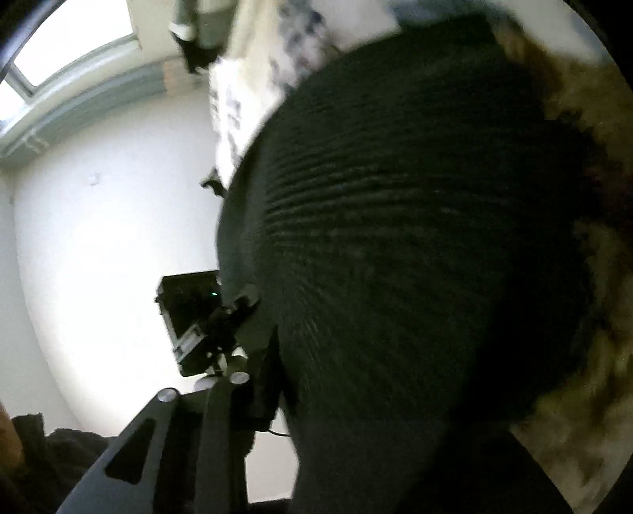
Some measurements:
Distance of the spot at pixel (x=124, y=133) from the lens? -> Somewhere near 4.5 feet.
What's the distance from my viewpoint to the spot at pixel (x=208, y=260)? -> 5.4 feet or so.
Tell me how far it is between the spot at pixel (x=165, y=146) and the spot at pixel (x=141, y=184). -> They're about 1.2 feet apart.
How far does the spot at pixel (x=137, y=203) lie from the point of view of this shot? -> About 4.8 feet.
